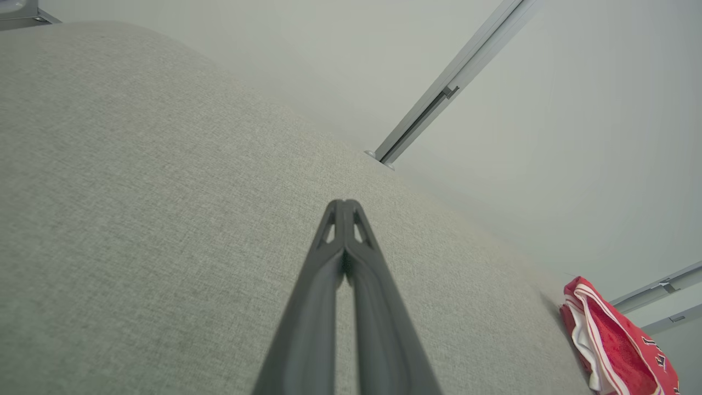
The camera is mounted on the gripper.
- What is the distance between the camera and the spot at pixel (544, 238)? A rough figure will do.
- approximately 0.86 meters
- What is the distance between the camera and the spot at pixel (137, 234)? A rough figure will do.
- approximately 0.17 meters
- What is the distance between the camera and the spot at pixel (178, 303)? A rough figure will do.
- approximately 0.16 meters
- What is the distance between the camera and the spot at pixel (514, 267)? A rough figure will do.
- approximately 0.46 meters
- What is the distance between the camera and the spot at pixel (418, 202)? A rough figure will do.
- approximately 0.41 meters
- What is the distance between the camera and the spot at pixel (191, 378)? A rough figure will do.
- approximately 0.14 meters
